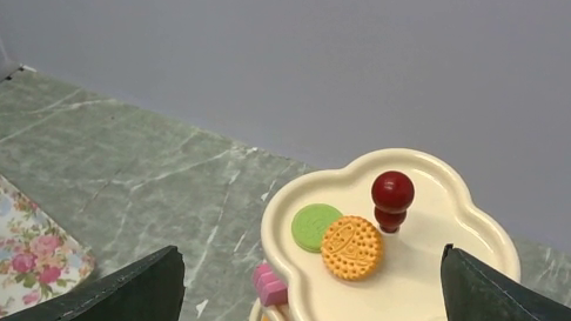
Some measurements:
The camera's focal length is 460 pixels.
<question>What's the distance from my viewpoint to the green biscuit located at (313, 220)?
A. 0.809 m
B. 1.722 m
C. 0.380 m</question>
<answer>C</answer>
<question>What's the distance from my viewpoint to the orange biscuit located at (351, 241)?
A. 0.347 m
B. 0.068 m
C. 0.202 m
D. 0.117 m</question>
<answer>A</answer>
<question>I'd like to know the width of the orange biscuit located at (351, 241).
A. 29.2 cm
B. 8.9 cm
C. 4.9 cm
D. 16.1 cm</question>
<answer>C</answer>
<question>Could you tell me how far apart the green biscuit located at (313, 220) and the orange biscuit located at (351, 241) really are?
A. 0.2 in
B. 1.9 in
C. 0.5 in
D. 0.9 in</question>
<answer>B</answer>
